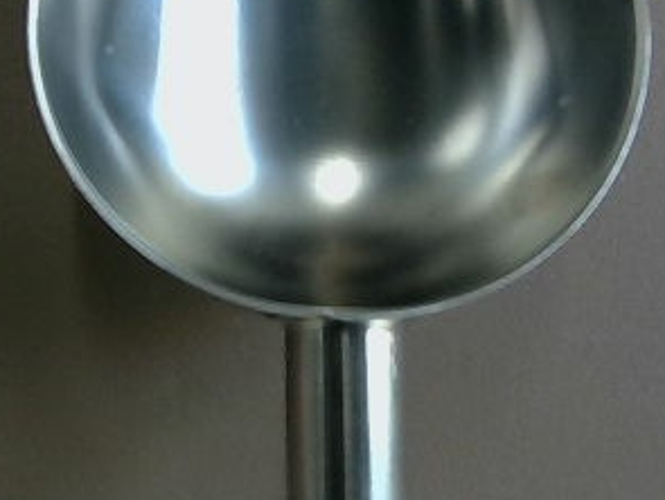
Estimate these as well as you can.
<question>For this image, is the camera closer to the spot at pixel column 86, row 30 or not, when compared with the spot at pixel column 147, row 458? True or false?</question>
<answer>true</answer>
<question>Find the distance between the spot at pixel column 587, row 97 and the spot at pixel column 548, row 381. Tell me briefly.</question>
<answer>Somewhere around 2.8 inches.</answer>
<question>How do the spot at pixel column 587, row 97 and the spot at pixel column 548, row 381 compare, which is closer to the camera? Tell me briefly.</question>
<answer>Should be the spot at pixel column 587, row 97.</answer>
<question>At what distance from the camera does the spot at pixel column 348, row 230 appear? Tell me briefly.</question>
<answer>6.2 inches from the camera.</answer>
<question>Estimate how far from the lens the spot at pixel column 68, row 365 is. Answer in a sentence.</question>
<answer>Its depth is about 8.1 inches.</answer>
